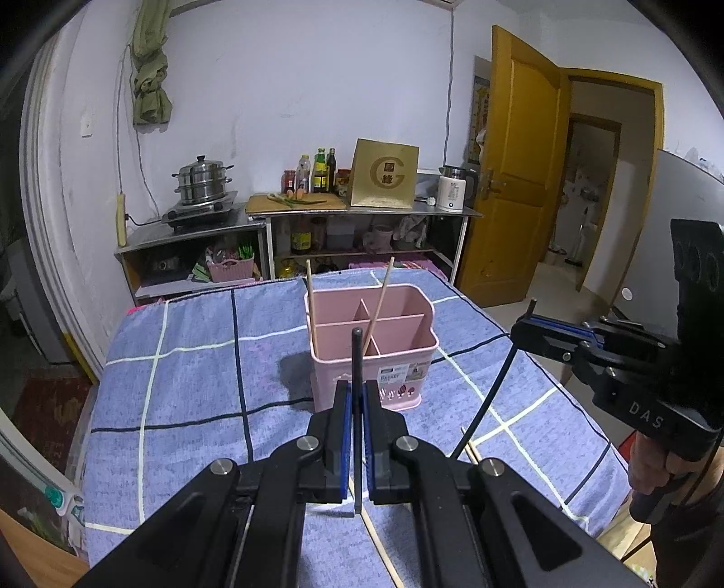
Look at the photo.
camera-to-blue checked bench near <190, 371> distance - 37.9 centimeters
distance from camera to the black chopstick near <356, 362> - 11.3 centimeters
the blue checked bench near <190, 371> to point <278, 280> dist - 28.2 centimeters
